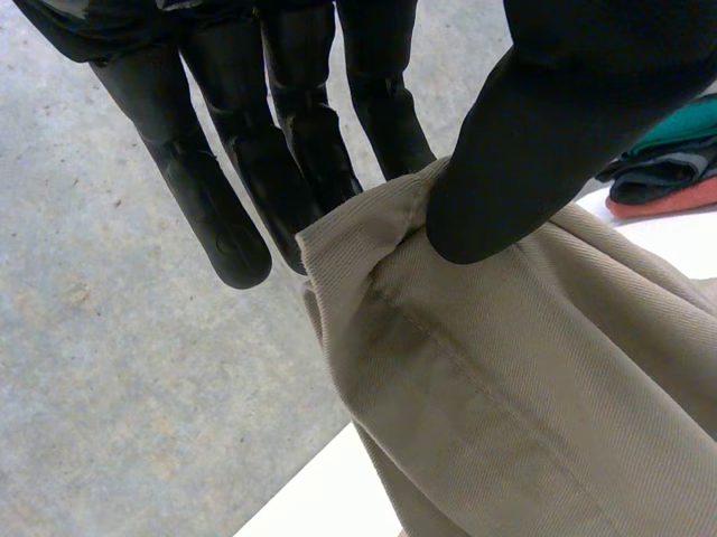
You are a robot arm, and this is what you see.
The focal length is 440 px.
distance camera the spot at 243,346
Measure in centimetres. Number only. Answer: 67.9
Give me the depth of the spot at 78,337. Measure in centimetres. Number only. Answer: 59.6
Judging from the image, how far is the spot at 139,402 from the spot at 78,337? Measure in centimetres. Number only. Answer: 12.1
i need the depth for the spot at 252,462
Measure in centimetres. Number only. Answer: 66.7
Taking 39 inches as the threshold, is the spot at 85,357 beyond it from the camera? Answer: no
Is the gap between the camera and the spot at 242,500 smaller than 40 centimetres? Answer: no
